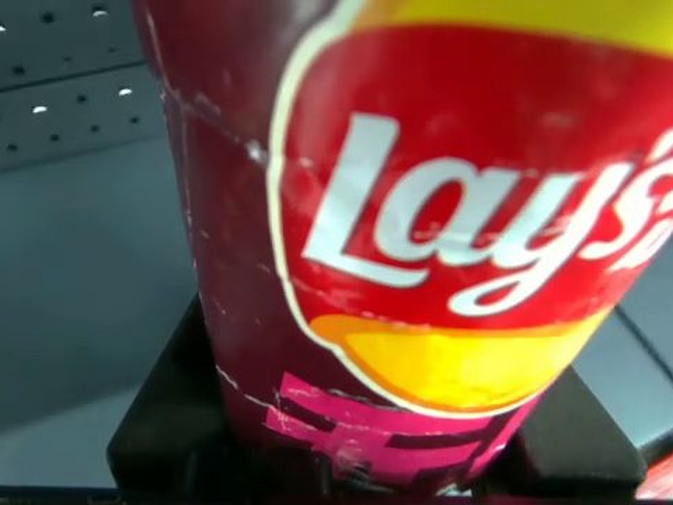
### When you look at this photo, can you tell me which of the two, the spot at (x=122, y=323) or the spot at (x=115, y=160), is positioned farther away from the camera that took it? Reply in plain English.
As for the spot at (x=122, y=323) and the spot at (x=115, y=160), the farther away is the spot at (x=115, y=160).

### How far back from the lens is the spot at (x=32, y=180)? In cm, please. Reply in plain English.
The distance from the camera to the spot at (x=32, y=180) is 24.9 centimetres.

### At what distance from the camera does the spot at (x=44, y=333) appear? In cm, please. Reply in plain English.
The camera sees the spot at (x=44, y=333) at a depth of 20.7 centimetres.

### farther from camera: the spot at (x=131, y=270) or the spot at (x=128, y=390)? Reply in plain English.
Between the spot at (x=131, y=270) and the spot at (x=128, y=390), the more distant from the lens is the spot at (x=131, y=270).

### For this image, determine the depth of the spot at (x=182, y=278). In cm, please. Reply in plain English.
Looking through the camera, the spot at (x=182, y=278) is about 23.4 centimetres away.

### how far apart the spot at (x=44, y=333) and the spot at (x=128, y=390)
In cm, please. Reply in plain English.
Measured in 3D, the distance from the spot at (x=44, y=333) to the spot at (x=128, y=390) is 5.0 centimetres.

